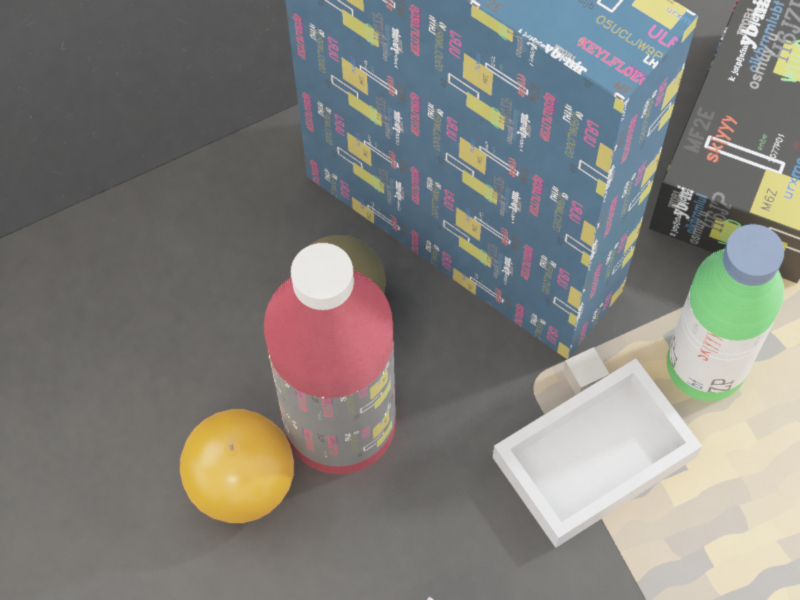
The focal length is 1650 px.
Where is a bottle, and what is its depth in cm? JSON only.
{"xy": [727, 315], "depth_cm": 89.7}
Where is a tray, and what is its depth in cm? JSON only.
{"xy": [596, 452], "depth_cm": 98.6}
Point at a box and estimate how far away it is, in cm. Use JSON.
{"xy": [496, 137], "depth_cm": 84.7}
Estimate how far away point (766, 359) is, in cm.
101.3
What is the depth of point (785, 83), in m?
1.019
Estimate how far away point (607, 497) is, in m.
0.956
